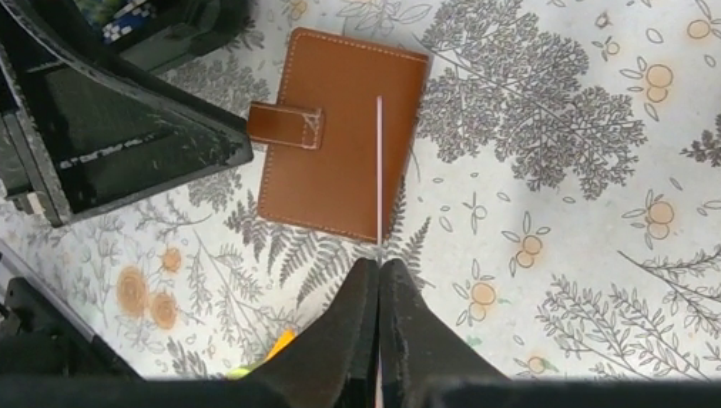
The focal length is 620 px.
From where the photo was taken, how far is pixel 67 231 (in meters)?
0.54

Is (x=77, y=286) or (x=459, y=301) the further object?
(x=77, y=286)

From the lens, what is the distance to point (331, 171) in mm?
328

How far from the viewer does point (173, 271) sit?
0.46m

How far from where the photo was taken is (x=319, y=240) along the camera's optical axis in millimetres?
376

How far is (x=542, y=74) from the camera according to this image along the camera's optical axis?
0.29m

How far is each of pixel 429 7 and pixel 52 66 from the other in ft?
0.61

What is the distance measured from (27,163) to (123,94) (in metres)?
0.05

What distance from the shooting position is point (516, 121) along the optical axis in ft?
0.99

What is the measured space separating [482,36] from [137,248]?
0.31m

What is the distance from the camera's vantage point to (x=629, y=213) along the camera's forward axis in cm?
27.2

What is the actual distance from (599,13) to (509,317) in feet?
0.50

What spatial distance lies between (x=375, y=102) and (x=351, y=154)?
30 mm

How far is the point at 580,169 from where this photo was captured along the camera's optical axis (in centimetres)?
28.4

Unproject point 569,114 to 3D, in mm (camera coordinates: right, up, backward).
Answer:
(99, 42, -287)

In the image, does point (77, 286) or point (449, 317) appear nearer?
point (449, 317)

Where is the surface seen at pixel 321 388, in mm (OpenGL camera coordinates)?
(-5, -22, -74)

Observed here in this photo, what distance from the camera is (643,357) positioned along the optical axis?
0.27m

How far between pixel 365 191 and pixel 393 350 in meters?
0.24

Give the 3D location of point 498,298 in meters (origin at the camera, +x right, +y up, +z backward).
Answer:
(0.070, -0.048, -0.309)

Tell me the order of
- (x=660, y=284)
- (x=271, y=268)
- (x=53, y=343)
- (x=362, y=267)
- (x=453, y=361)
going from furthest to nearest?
(x=53, y=343), (x=271, y=268), (x=660, y=284), (x=362, y=267), (x=453, y=361)

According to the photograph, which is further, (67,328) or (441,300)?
(67,328)

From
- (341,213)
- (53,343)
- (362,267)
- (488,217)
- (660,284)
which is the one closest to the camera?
(362,267)
